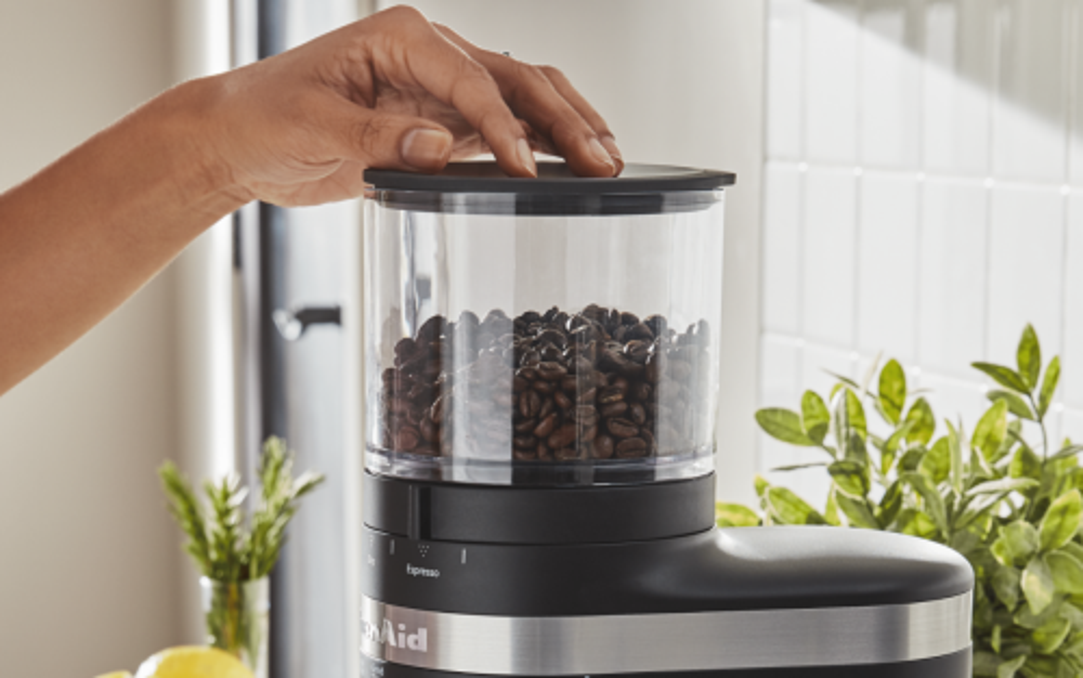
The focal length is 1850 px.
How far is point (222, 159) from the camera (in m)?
0.78
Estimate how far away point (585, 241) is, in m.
0.69
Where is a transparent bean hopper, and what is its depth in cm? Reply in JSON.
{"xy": [542, 323], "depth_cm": 68.8}
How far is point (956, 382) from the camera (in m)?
0.98
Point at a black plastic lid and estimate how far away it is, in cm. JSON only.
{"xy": [551, 180], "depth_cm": 65.5}
